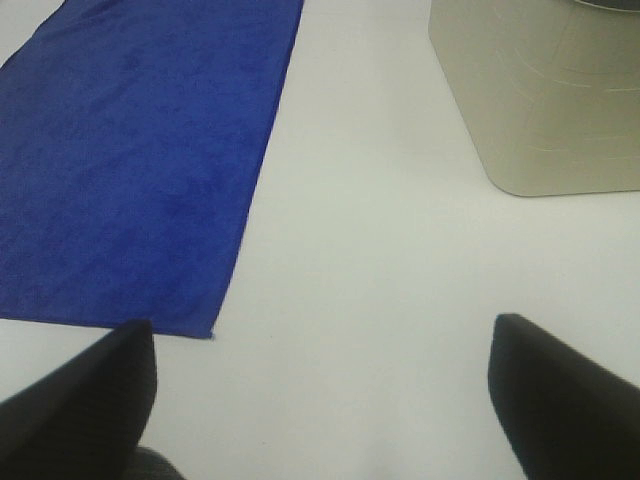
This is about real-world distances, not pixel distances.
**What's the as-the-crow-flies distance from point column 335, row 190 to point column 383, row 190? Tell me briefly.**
Close to 4.7 centimetres.

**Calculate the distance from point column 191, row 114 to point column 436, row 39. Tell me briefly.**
Close to 30.1 centimetres.

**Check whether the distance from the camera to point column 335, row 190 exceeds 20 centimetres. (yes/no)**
Yes

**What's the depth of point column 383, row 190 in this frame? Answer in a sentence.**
Point column 383, row 190 sits about 49.2 centimetres away.

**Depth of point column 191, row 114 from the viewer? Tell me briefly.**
55.4 centimetres, roughly.

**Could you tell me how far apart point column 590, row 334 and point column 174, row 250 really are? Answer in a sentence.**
It comes to 34.8 centimetres.

